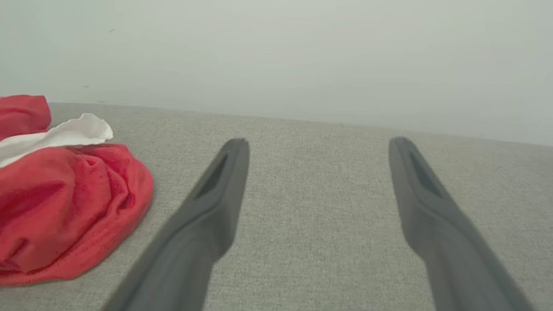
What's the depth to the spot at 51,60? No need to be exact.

Roughly 68 cm.

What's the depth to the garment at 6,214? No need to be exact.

Roughly 24 cm.

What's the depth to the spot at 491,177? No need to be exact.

Roughly 37 cm.

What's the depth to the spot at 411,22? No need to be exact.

Roughly 57 cm.

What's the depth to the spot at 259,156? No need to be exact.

Roughly 39 cm.

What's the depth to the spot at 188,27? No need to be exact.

Roughly 62 cm.

